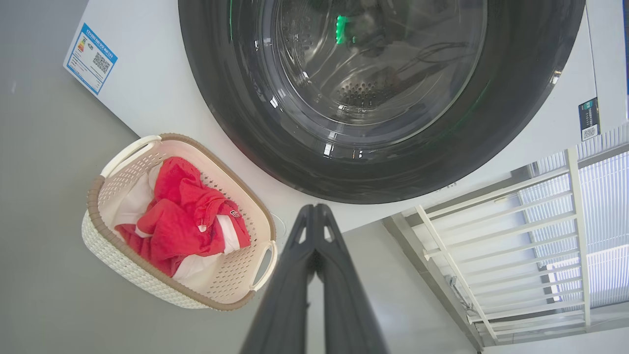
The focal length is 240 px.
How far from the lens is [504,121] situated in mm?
322

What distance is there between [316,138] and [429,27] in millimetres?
236

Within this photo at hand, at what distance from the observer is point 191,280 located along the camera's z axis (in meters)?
0.453

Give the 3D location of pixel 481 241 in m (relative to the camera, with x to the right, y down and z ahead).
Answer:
(1.137, 0.349, 1.633)

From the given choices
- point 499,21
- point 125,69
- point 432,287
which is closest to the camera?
point 499,21

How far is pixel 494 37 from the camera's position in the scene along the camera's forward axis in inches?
11.33

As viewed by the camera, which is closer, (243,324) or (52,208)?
(52,208)

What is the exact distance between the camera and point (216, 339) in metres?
0.501

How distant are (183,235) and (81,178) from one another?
0.223 m

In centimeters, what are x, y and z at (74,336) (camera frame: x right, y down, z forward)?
(-35.4, 21.3, 32.7)

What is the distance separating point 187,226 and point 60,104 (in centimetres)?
34.7

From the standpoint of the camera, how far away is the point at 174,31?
36.0 centimetres

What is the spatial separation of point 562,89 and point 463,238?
1598mm

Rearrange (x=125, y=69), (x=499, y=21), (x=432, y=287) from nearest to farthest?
(x=499, y=21) < (x=125, y=69) < (x=432, y=287)

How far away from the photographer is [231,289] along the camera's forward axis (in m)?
0.472

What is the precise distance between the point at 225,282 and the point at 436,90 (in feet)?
1.759

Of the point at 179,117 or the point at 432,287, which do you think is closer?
the point at 179,117

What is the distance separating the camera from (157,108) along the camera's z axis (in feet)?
1.430

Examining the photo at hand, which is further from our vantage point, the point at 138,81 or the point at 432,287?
the point at 432,287

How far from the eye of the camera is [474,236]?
5.396ft

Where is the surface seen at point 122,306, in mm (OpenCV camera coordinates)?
(-328, 196, 392)

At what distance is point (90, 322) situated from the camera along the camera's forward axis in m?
0.349

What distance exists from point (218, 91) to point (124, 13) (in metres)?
0.203
